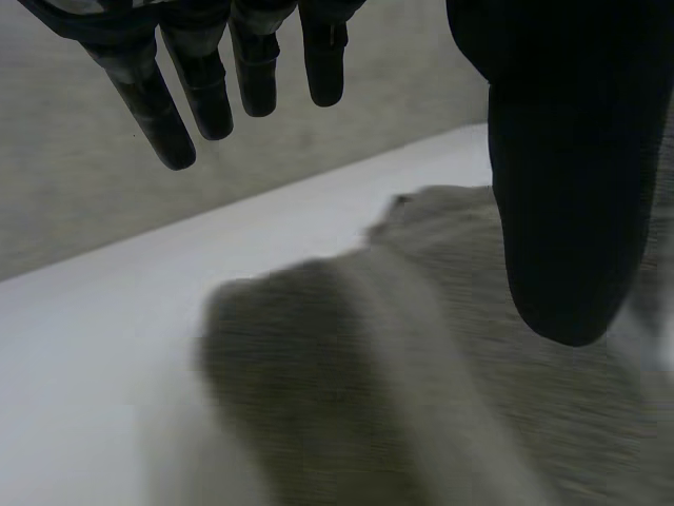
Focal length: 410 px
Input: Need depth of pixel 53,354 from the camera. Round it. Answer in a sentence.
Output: Pixel 53,354 appears at a camera distance of 36cm.
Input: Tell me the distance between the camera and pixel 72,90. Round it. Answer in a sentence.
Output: In camera coordinates, pixel 72,90 has a depth of 57cm.
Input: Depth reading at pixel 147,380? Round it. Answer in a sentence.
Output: From the look of it, pixel 147,380 is 29cm from the camera.
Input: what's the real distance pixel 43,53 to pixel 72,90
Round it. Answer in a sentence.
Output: The direct distance between pixel 43,53 and pixel 72,90 works out to 5cm.
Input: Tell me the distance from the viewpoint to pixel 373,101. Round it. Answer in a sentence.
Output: Seen from the camera, pixel 373,101 lies at a depth of 82cm.
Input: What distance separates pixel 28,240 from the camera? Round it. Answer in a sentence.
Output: Seen from the camera, pixel 28,240 lies at a depth of 59cm.
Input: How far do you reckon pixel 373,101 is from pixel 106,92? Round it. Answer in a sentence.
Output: In the real scene, pixel 373,101 and pixel 106,92 are separated by 47cm, point to point.
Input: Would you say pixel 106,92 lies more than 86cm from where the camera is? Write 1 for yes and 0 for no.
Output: 0
